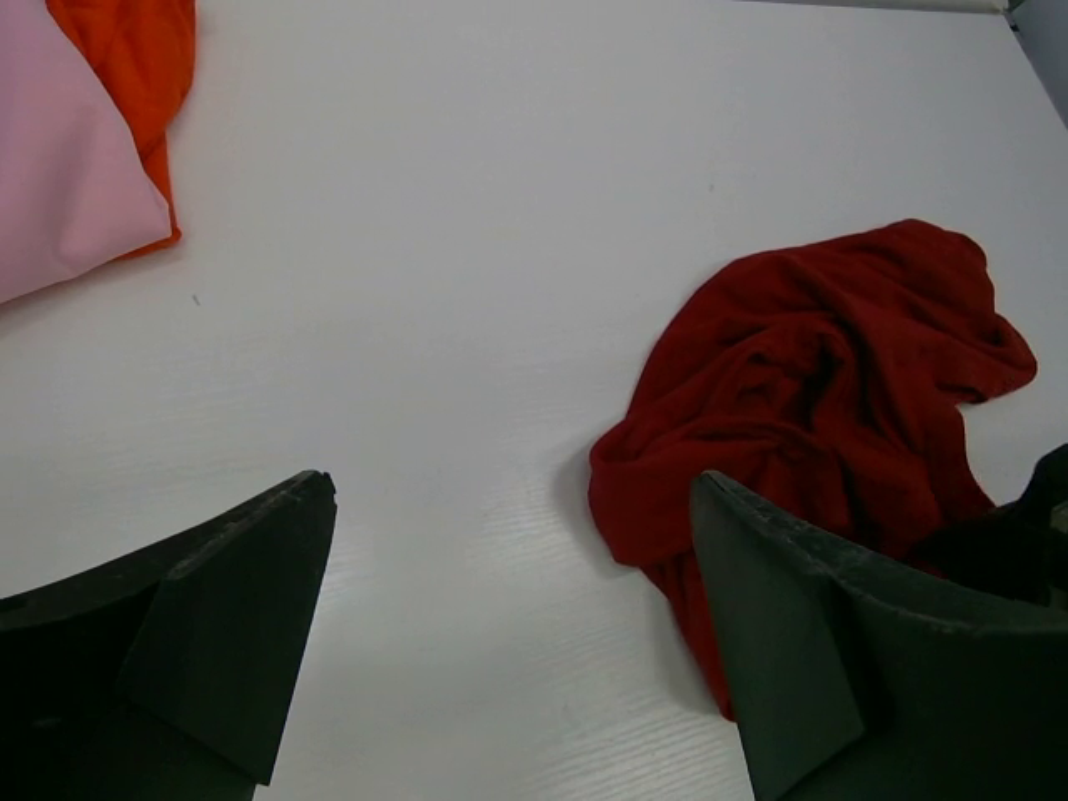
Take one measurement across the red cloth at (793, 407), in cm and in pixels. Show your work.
Real size ≈ 21.1 cm
Edge pixels: (700, 289), (908, 552)
Size in pixels = √((908 - 700)² + (552 - 289)²) = 335 px
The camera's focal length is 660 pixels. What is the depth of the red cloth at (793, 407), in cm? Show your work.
Depth = focal length × real size / size in pixels = 660 × 21.1 / 335 = 41.6 cm
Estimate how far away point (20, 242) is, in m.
0.304
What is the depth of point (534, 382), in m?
0.397
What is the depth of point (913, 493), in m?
0.407
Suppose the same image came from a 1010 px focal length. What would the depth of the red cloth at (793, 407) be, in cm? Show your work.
Depth = focal length × real size / size in pixels = 1010 × 21.1 / 335 = 63.6 cm
